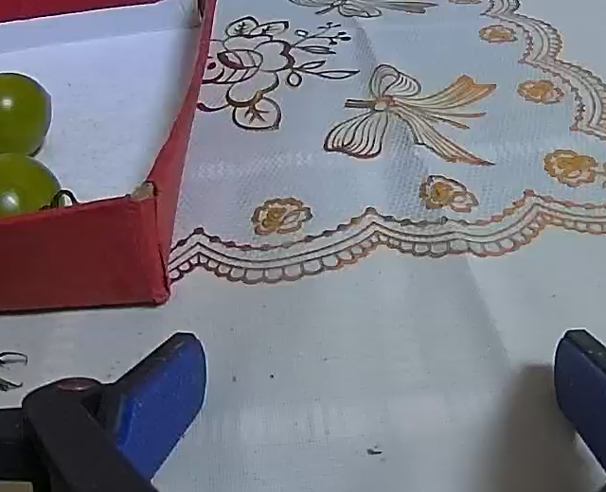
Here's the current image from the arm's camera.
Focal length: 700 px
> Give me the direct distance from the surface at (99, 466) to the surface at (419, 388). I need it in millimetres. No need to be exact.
~99 mm.
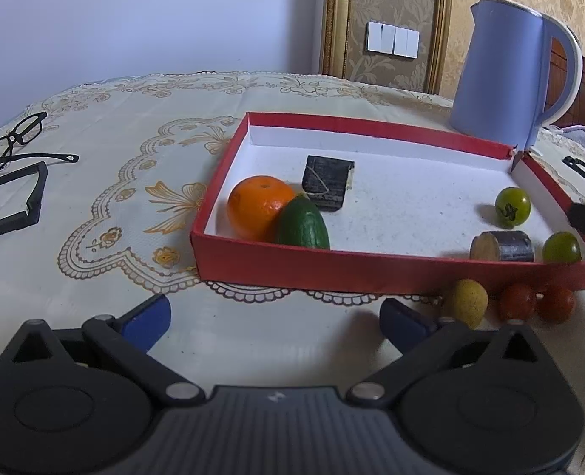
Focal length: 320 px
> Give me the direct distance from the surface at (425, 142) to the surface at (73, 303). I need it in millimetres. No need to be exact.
~329 mm.
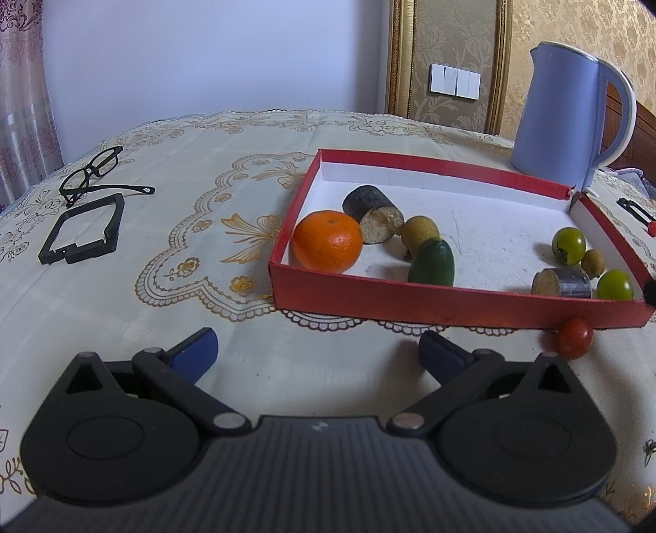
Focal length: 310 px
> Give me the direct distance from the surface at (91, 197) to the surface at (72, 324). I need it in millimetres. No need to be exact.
~233 mm.
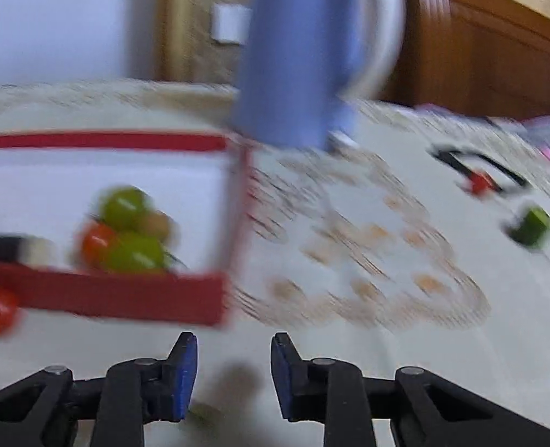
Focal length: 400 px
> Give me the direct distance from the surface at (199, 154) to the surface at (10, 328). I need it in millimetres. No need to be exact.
~219 mm.
